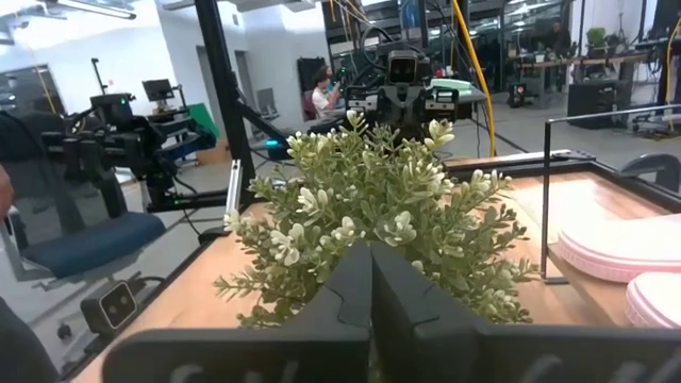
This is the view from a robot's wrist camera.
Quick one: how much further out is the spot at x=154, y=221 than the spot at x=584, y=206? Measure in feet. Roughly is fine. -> About 4ft.
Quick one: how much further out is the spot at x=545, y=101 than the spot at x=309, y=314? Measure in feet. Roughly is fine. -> About 16ft.
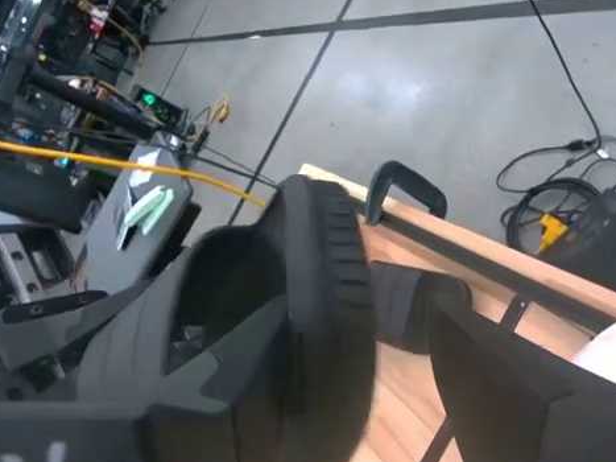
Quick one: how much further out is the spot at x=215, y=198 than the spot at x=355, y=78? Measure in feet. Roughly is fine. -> About 2ft.
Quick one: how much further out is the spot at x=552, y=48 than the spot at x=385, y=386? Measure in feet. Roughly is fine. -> About 3ft.
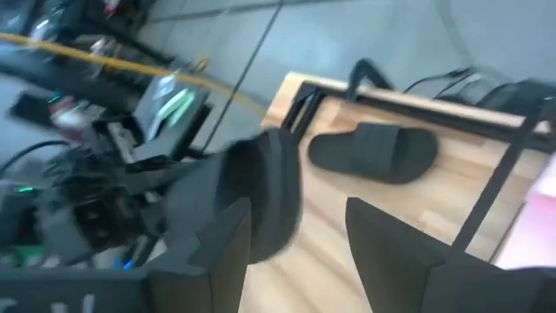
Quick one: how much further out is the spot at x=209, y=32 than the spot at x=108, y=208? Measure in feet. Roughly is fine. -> About 12ft.
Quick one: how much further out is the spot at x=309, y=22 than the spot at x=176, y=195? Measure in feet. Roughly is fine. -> About 7ft.
